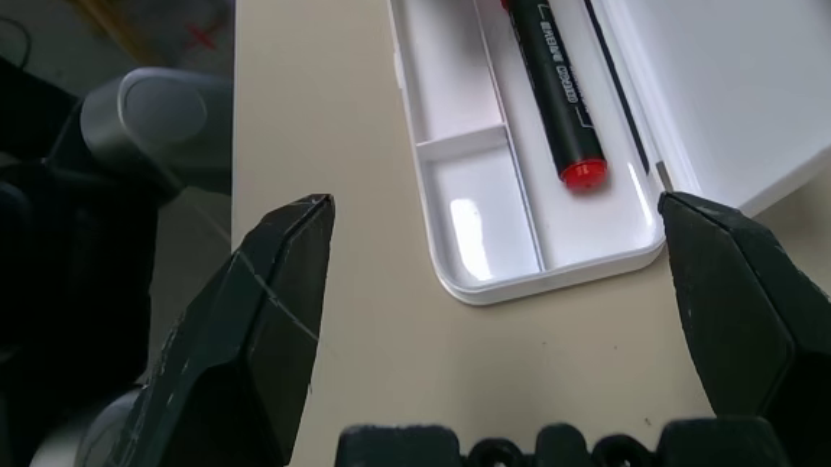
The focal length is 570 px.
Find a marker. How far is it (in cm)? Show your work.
Location: (552, 74)
Endpoints: (527, 72), (567, 58)
Span in pixels = sqrt((567 - 527)^2 + (72 - 58)^2) = 42 px
Real span: about 1.6 cm
Distance = focal length * real span / span in pixels = 570 * 1.6 / 42 = 21.7 cm
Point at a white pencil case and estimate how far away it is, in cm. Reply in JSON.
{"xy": [484, 223], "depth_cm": 21.6}
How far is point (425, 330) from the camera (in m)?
0.206
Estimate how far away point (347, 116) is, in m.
0.250
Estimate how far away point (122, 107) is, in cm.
40.0
